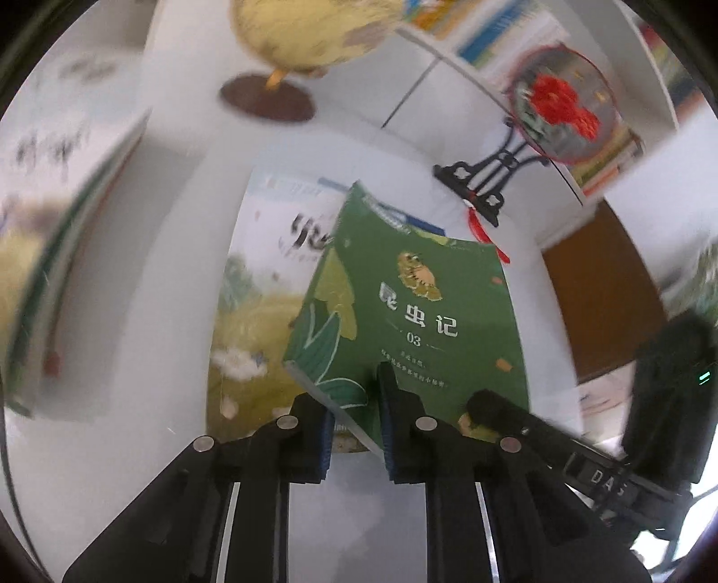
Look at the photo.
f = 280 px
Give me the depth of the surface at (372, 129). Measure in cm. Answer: 39.0 cm
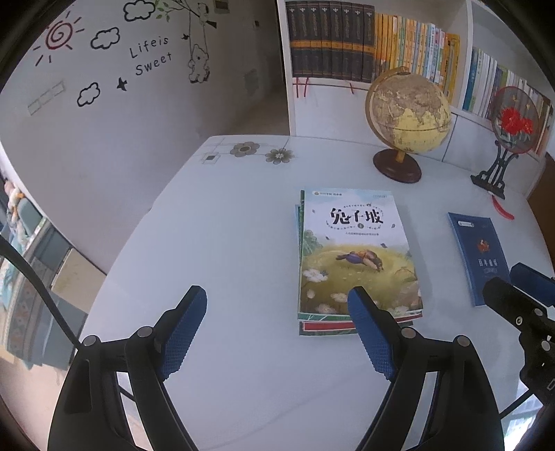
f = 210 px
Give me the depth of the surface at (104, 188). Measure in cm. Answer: 98.1 cm
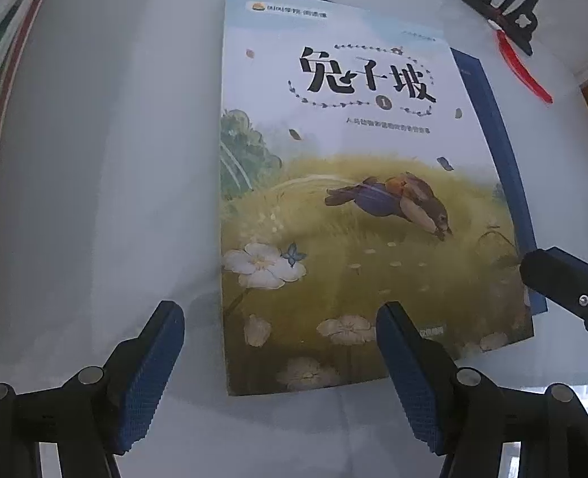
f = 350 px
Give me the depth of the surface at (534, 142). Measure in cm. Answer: 27.0 cm
